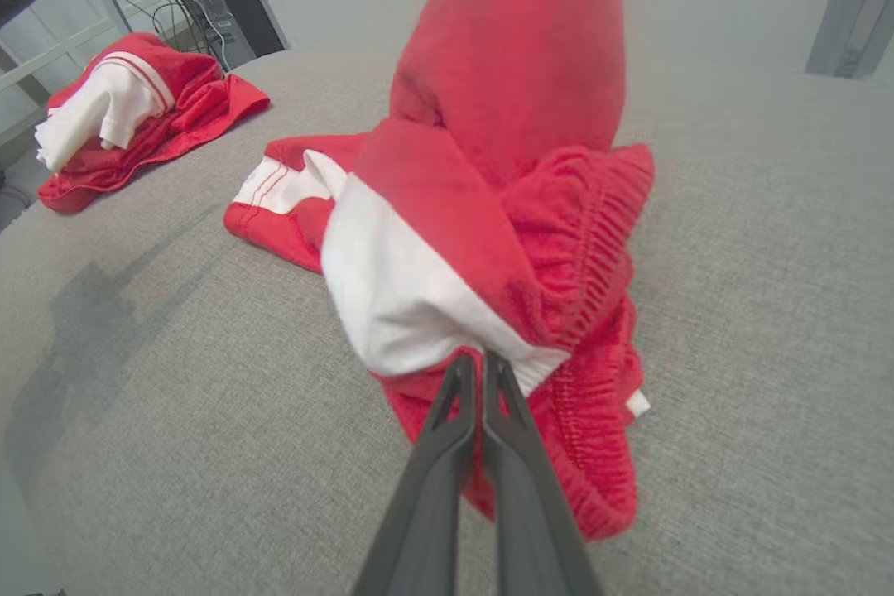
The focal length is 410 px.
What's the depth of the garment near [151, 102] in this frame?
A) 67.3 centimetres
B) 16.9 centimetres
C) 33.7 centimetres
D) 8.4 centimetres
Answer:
C) 33.7 centimetres
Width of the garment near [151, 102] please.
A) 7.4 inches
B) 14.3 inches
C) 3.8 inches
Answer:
C) 3.8 inches
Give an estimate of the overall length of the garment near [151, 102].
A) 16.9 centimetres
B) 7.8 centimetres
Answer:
A) 16.9 centimetres
